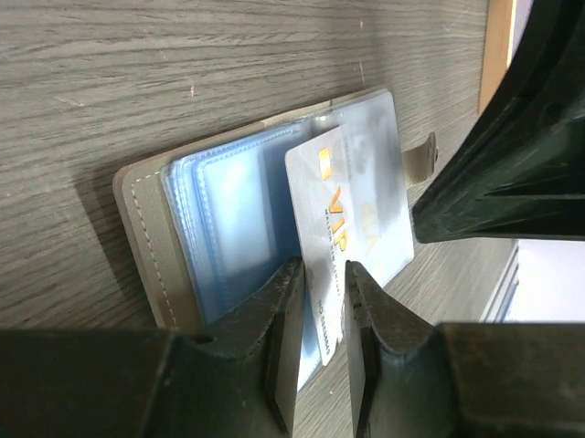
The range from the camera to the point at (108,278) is 0.11 meters.
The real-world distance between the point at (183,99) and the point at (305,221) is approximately 0.06 meters.
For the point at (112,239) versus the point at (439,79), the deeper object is the point at (439,79).
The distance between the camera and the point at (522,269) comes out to 0.58 meters.
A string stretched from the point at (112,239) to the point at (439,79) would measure 0.26 meters.
